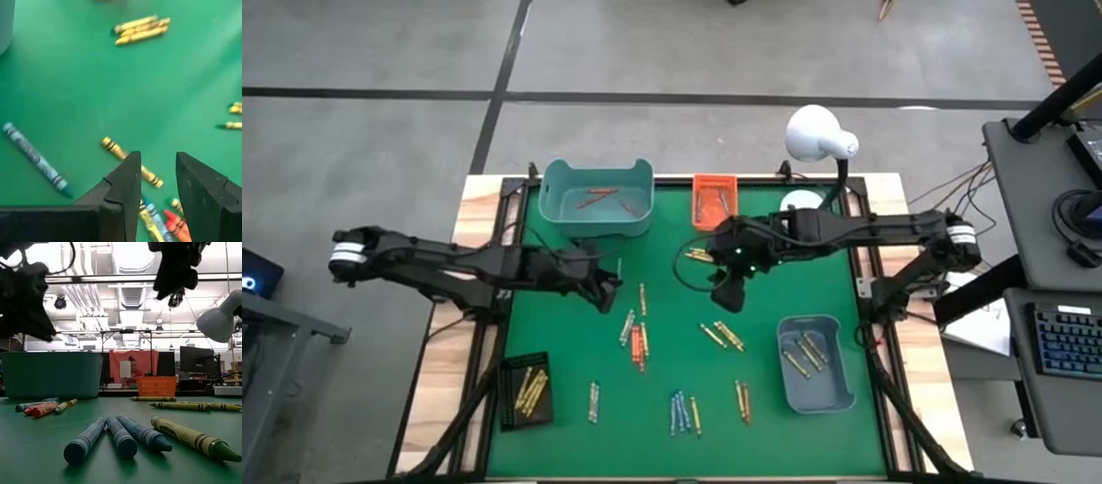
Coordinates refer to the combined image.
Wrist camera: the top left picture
<question>The yellow crayon at [115, 148]: how far in front of the fingers, along the direction the hand points (centimeters)? Format: JSON</question>
<answer>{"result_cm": 10.8}</answer>
<question>The blue crayon at [33, 158]: how far in front of the fingers, along the direction the hand points (centimeters)? Format: JSON</question>
<answer>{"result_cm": 7.9}</answer>
<question>lateral delta fingertips to the blue crayon at [33, 158]
(Unit: centimeters) Format: JSON Count right as positive.</question>
<answer>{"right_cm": -10.7}</answer>
<question>left or right of the gripper, the yellow crayon at [115, 148]? Format: JSON</question>
<answer>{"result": "left"}</answer>
